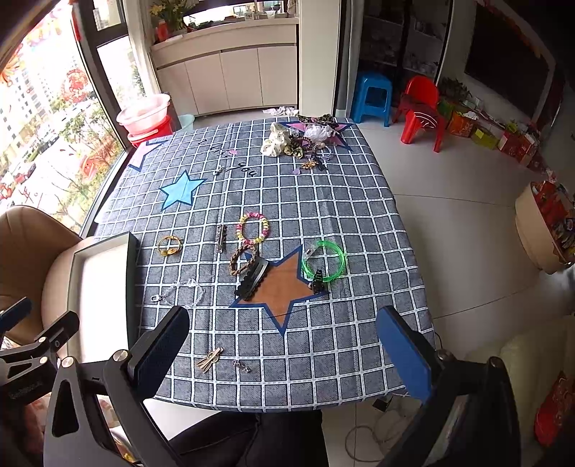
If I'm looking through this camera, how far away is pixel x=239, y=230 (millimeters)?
425 mm from the camera.
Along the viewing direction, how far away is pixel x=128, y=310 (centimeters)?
I'd say 32.7 cm.
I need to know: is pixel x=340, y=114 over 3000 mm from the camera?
No
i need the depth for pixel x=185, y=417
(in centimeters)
About 66.5 cm.
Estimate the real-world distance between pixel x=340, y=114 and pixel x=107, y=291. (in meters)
They're about 1.871 m apart.
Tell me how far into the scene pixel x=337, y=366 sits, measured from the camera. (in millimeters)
Roughly 306 mm from the viewpoint.
